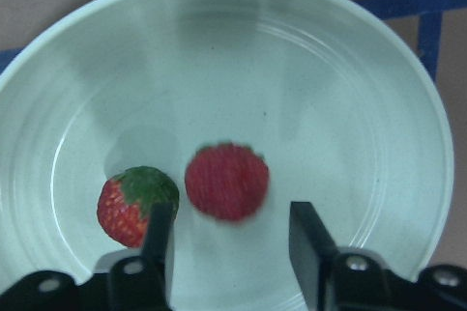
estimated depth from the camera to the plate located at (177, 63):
0.17 m
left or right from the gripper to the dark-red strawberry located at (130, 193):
left
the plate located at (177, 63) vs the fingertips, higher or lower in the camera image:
higher
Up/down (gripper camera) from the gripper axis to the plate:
up
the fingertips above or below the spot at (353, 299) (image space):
above
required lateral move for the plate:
left
